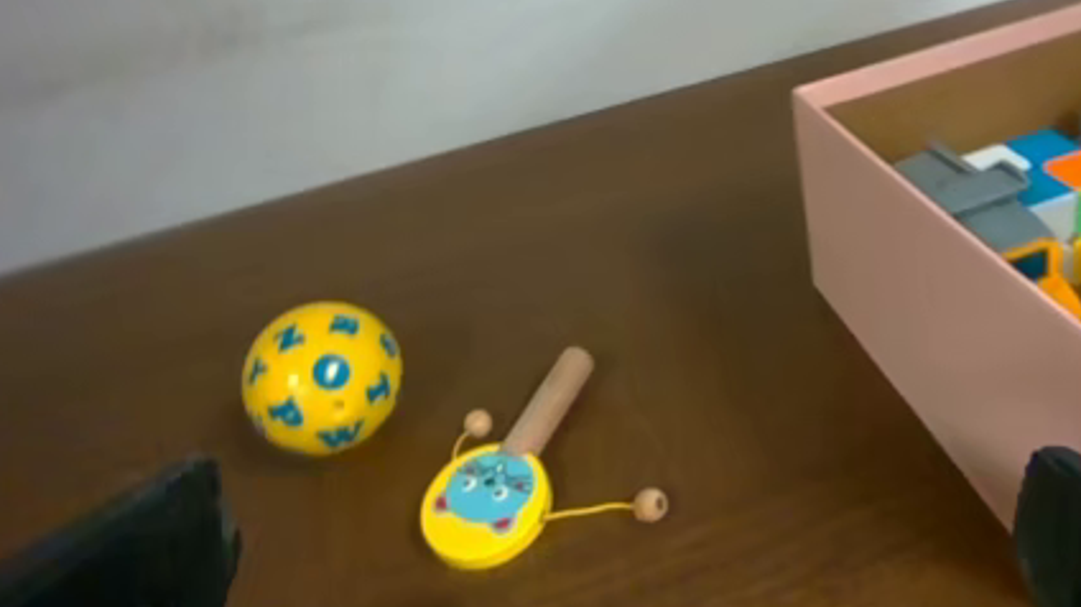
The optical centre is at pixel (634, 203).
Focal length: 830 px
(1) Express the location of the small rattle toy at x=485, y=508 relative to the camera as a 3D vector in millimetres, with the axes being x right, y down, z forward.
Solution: (-54, 115, 309)
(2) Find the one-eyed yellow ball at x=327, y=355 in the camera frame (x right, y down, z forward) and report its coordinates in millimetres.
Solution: (-123, 63, 337)
